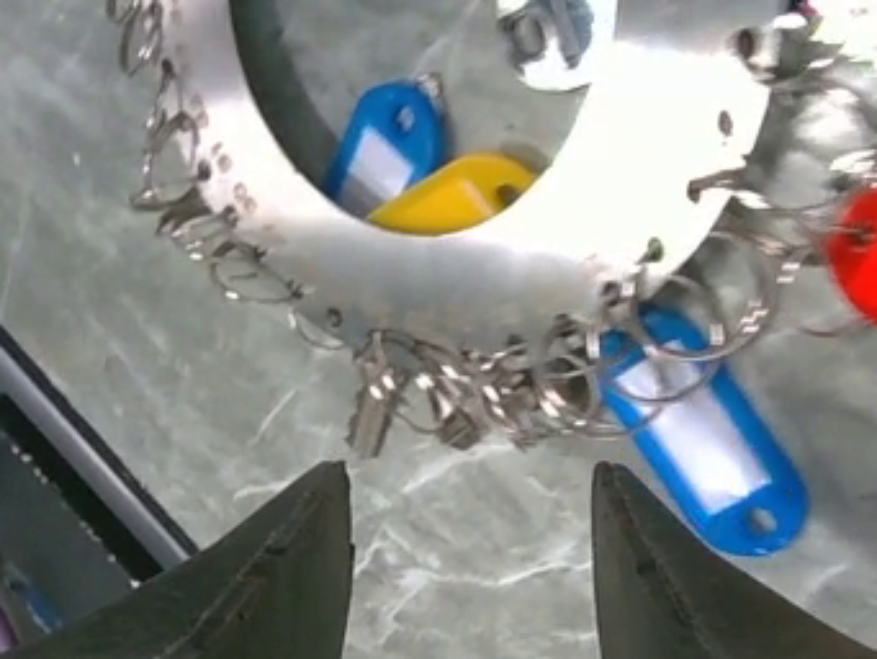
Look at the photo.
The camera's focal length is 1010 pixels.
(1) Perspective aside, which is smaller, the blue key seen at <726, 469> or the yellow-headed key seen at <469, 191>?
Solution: the yellow-headed key
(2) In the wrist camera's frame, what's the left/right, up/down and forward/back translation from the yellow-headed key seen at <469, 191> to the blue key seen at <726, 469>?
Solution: 4.5 cm to the right; 4.9 cm down; 0.6 cm back
